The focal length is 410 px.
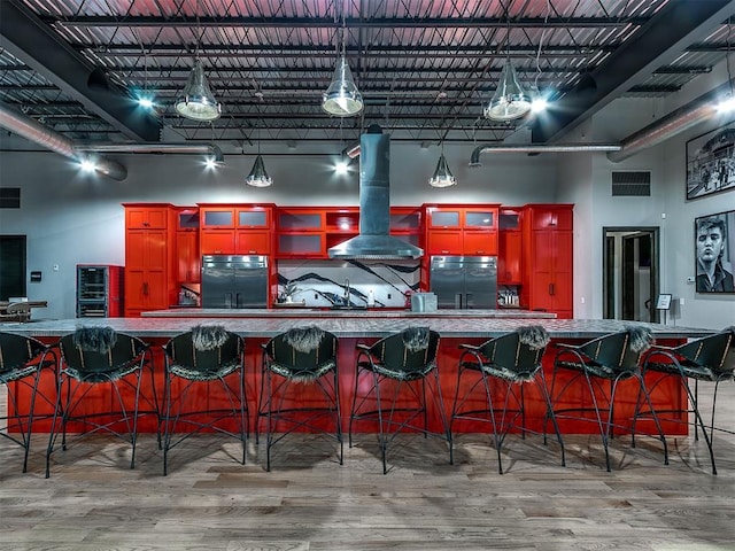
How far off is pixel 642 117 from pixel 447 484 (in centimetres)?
669

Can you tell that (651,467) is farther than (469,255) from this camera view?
No

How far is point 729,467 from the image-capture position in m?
2.72

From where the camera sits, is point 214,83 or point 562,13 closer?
point 562,13

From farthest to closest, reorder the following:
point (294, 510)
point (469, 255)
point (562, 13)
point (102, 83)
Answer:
point (469, 255), point (102, 83), point (562, 13), point (294, 510)

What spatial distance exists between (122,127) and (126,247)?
2.11m

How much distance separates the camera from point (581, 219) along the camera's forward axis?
6855mm

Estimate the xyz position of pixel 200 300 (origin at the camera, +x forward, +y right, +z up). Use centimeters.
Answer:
(710, -287, -42)

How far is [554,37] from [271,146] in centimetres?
496

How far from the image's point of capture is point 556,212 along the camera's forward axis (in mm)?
7117

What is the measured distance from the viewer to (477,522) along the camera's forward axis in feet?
6.89

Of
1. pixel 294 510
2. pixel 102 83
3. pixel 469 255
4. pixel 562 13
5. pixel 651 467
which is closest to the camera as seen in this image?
pixel 294 510

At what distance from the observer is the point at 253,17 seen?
13.4 ft

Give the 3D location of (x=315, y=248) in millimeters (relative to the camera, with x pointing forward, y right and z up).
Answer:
(7453, -944, 488)

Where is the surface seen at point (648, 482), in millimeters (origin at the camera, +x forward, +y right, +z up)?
(2514, 1711, -1263)

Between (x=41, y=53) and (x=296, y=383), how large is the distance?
426 cm

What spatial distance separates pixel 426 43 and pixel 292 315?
3.64 meters

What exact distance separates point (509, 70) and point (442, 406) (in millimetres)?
2645

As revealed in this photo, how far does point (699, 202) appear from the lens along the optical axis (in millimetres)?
5730

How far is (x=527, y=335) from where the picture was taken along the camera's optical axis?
2662 millimetres

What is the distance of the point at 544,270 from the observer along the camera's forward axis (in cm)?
713

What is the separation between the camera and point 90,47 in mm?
4660
